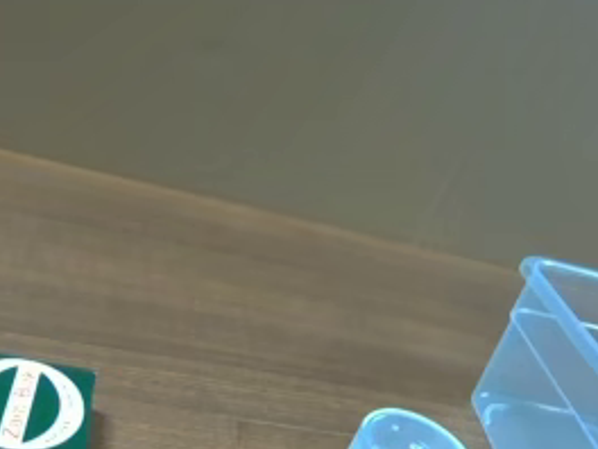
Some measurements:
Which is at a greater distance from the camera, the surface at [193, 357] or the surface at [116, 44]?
surface at [116, 44]
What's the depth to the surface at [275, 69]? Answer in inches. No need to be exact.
23
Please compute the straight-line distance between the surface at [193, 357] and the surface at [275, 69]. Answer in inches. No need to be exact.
10
